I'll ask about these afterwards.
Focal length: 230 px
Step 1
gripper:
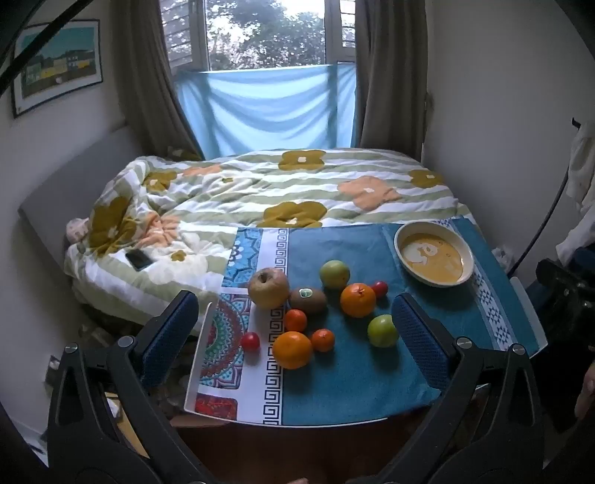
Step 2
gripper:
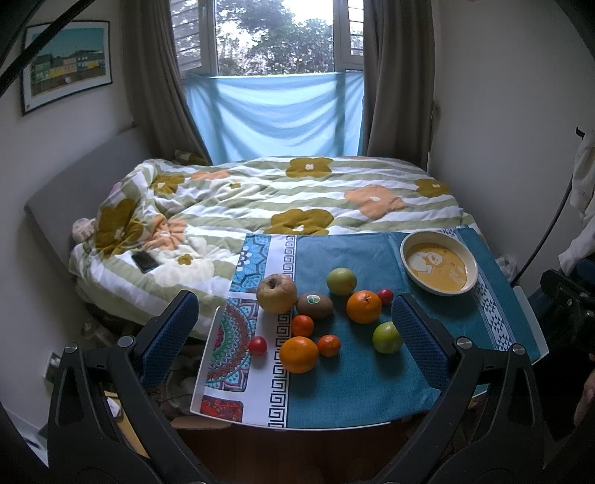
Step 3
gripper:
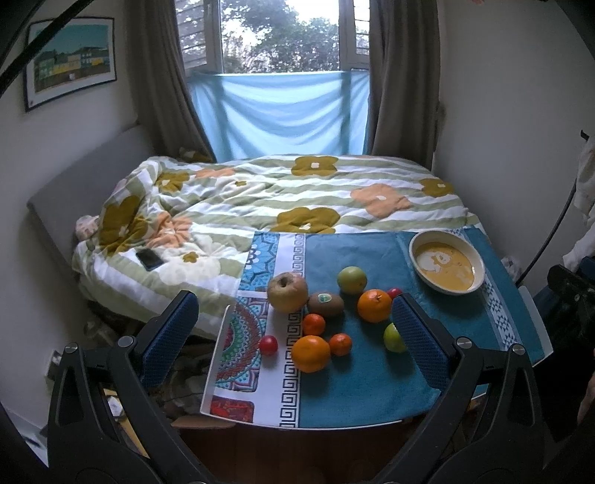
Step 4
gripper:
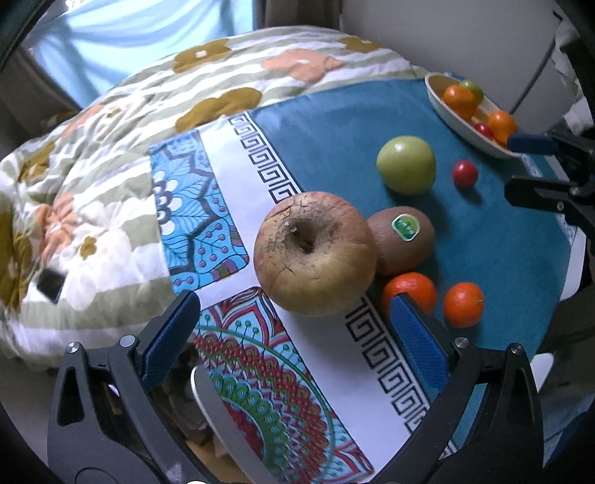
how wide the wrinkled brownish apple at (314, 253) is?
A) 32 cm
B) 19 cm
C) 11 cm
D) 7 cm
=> D
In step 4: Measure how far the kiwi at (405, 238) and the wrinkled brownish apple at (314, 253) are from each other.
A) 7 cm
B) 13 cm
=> A
